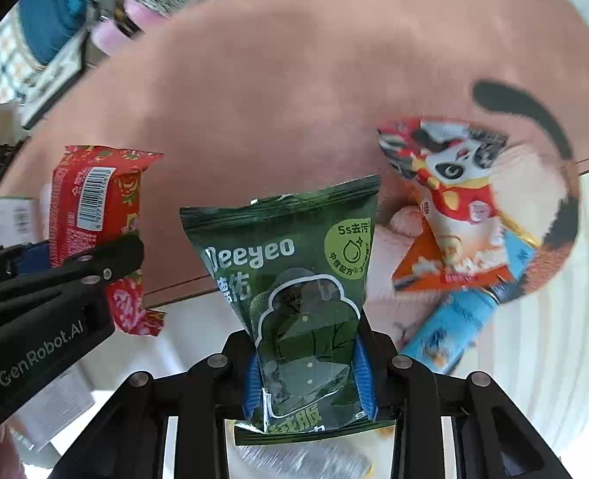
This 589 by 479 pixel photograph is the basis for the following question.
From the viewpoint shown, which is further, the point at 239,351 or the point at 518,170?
the point at 518,170

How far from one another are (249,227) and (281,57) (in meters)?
0.143

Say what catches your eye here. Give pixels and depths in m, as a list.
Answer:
- dark green pouch (293,277): 0.084 m
- pink rug (311,77): 0.154 m
- light blue packet (450,329): 0.150 m
- orange panda packet (450,207): 0.124 m

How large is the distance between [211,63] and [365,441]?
1.060 ft

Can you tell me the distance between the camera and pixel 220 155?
0.541ft

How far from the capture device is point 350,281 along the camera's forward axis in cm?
8.6

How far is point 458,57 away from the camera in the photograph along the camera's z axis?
0.138 metres

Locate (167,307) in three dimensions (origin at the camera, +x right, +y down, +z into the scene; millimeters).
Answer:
(-96, 50, 179)

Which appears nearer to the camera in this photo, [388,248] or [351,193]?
[351,193]

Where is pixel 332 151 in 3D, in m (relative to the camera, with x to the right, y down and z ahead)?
(0.023, -0.054, 0.157)

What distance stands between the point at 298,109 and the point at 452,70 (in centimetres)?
12.0

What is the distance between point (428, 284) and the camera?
0.132 metres

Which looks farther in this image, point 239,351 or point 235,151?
point 235,151

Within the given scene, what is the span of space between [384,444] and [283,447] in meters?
0.087

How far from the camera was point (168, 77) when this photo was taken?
0.165 metres

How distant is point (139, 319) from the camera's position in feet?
0.502

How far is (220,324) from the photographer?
0.575 feet

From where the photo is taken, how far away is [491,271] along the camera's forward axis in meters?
0.127
